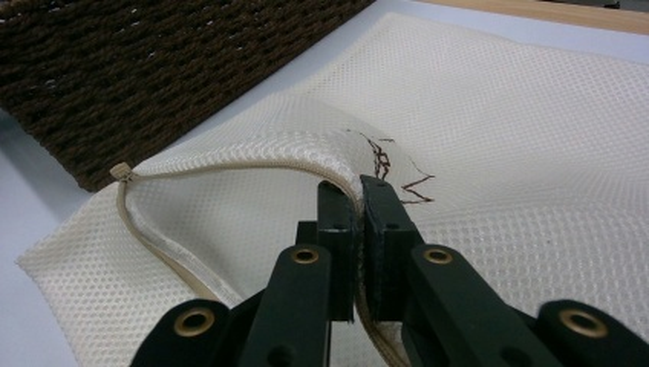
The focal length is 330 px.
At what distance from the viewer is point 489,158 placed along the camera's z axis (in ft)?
0.689

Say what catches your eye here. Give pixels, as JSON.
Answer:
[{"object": "mesh laundry bag", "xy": [490, 130]}]

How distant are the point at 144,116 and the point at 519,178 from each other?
256mm

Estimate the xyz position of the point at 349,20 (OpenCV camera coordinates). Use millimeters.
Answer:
(30, -183, 369)

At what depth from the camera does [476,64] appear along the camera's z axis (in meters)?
0.267

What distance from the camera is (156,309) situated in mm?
155

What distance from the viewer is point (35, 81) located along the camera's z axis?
0.630 feet

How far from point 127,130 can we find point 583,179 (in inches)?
11.67

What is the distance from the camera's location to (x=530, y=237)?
0.469ft

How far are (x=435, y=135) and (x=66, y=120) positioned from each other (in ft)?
0.795

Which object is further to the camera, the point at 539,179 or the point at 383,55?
the point at 383,55

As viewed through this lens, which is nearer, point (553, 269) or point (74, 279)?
point (553, 269)

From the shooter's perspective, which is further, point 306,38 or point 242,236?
point 306,38

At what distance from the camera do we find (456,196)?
190 mm

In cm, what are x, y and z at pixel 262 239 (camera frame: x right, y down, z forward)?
(-3.4, 3.1, 18.8)

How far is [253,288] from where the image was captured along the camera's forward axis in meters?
0.170

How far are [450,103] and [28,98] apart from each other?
274mm

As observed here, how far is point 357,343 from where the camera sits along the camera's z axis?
0.124m
